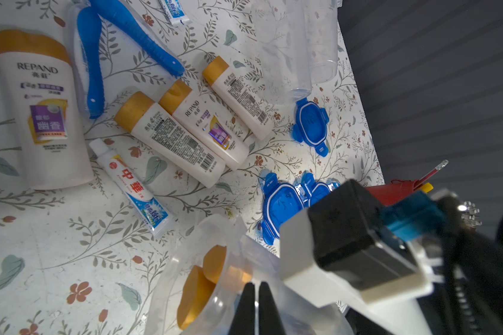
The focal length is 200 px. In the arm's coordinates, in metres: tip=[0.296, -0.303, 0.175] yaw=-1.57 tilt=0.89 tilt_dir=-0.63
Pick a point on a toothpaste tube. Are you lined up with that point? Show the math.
Toothpaste tube: pixel (156, 216)
Spot straight below the gripper: (169, 254)
Offset right in the picture ~ -0.019 m
Offset up in the picture ~ 0.037 m
Picture right, in the arm's axes = (cos(yaw), sin(yaw)) = (cos(-1.57), sin(-1.57)) = (0.001, -1.000)
Picture up, in the arm's axes = (-sin(yaw), cos(yaw)) = (1.000, 0.001)
Move = offset right * picture right + offset up * picture up = -0.019 * (0.001, -1.000) + 0.037 * (1.000, 0.001) = (0.037, 0.019) m
Goal = tip + move = (0.296, -0.303) + (0.037, 0.019) = (0.333, -0.284) m
Distance to move = sqrt(0.037**2 + 0.019**2) = 0.042 m
Lined up (within 0.02 m)? 0.042 >= 0.02, so no
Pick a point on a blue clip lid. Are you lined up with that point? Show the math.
Blue clip lid: pixel (309, 129)
Spot straight below the gripper: (169, 254)
Offset right in the picture ~ 0.240 m
Offset up in the picture ~ 0.200 m
Picture right, in the arm's axes = (cos(yaw), sin(yaw)) = (cos(-1.57), sin(-1.57)) = (0.001, -1.000)
Picture up, in the arm's axes = (-sin(yaw), cos(yaw)) = (1.000, 0.001)
Move = offset right * picture right + offset up * picture up = 0.240 * (0.001, -1.000) + 0.200 * (1.000, 0.001) = (0.200, -0.240) m
Goal = tip + move = (0.296, -0.303) + (0.200, -0.240) = (0.496, -0.543) m
Distance to move = sqrt(0.200**2 + (-0.240)**2) = 0.312 m
Lined up (within 0.02 m)? 0.312 >= 0.02, so no
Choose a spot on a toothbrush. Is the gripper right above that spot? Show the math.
Toothbrush: pixel (88, 29)
Spot straight below the gripper: (169, 254)
Offset right in the picture ~ -0.096 m
Offset up in the picture ~ 0.203 m
Picture right, in the arm's axes = (cos(yaw), sin(yaw)) = (cos(-1.57), sin(-1.57)) = (0.001, -1.000)
Picture up, in the arm's axes = (-sin(yaw), cos(yaw)) = (1.000, 0.001)
Move = offset right * picture right + offset up * picture up = -0.096 * (0.001, -1.000) + 0.203 * (1.000, 0.001) = (0.203, 0.096) m
Goal = tip + move = (0.296, -0.303) + (0.203, 0.096) = (0.499, -0.207) m
Distance to move = sqrt(0.203**2 + 0.096**2) = 0.225 m
Lined up (within 0.02 m)? 0.225 >= 0.02, so no
